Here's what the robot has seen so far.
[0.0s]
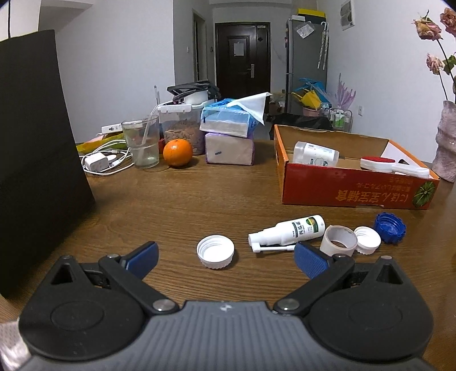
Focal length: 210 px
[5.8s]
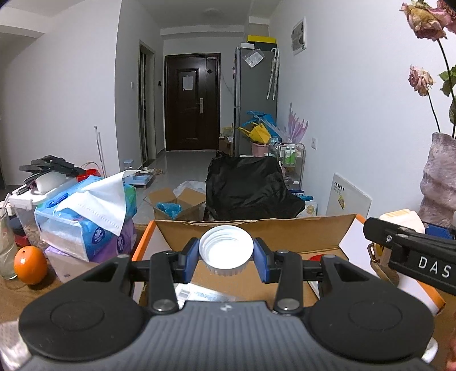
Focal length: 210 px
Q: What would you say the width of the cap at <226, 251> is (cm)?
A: ~3.5 centimeters
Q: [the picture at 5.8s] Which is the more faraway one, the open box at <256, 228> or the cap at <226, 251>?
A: the open box
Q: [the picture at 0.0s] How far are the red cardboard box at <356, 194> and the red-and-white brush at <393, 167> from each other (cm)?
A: ~11.7 centimeters
